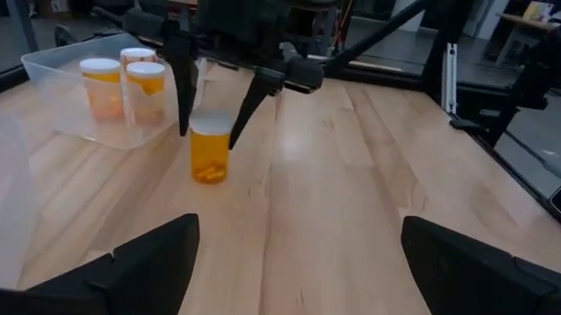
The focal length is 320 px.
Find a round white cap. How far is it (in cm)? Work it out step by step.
Pixel: (211, 122)
Endpoints: (190, 123), (231, 123)
Apparent span = 231 − 190 = 41 px
True span ≈ 4.0 cm
Depth = focal length × true span / apparent span = 320 × 4.0 / 41 = 31.2 cm
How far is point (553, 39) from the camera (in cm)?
63.2
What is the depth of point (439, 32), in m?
0.645
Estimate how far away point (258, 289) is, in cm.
24.0
